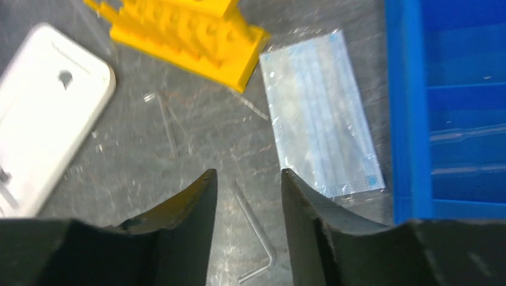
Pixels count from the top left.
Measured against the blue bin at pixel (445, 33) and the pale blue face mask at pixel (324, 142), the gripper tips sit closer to the pale blue face mask.
